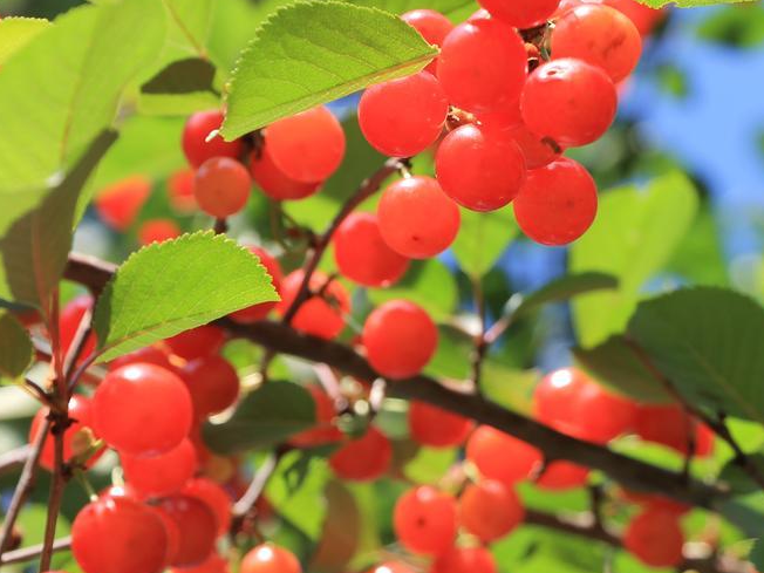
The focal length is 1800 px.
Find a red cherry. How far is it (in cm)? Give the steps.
Location: (120, 541)
Edges: (74, 522), (166, 563)
Apparent size = √((166 − 74)² + (563 − 522)²) = 101 px
Physical size ≈ 1.3 cm
Depth = focal length × physical size ÷ apparent size = 1800 × 1.3 ÷ 101 = 23.2 cm
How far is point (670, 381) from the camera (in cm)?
29.5
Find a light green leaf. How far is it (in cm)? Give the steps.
Location: (319, 61)
Edges: (230, 91), (409, 27)
Apparent size = √((409 − 230)² + (91 − 27)²) = 190 px
Physical size ≈ 2.4 cm
Depth = focal length × physical size ÷ apparent size = 1800 × 2.4 ÷ 190 = 22.7 cm
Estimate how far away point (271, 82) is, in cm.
22.2
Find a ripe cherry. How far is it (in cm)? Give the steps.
Location: (142, 410)
Edges: (91, 408), (192, 413)
Apparent size = √((192 − 91)² + (413 − 408)²) = 101 px
Physical size ≈ 1.3 cm
Depth = focal length × physical size ÷ apparent size = 1800 × 1.3 ÷ 101 = 23.2 cm
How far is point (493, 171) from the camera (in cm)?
22.3
